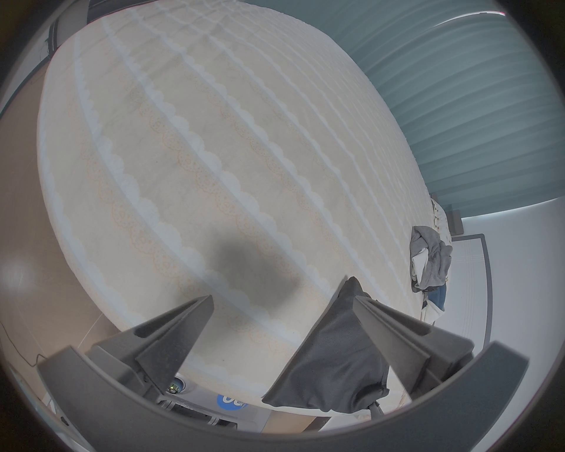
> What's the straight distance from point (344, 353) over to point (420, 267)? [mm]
~406 mm.
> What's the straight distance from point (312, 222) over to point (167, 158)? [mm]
~179 mm.
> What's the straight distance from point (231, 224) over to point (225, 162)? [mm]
~65 mm.
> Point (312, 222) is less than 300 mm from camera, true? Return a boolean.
True
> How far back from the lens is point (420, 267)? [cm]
~37.7 cm.
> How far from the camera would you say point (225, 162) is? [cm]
~14.8 cm.
